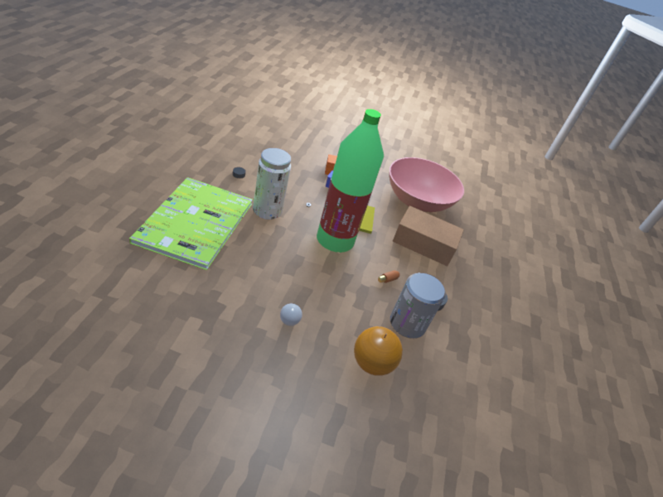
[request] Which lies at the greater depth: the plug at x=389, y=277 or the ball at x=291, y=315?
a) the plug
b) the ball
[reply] a
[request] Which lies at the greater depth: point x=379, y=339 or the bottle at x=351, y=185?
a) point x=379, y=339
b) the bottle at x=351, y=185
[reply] b
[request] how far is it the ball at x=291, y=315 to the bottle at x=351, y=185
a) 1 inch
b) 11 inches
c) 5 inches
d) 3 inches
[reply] b
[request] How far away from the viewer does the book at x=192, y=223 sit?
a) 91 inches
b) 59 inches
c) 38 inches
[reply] c
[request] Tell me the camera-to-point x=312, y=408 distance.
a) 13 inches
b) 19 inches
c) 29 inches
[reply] c
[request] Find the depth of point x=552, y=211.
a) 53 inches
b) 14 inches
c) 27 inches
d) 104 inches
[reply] a
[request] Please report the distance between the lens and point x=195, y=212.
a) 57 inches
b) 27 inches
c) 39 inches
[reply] c
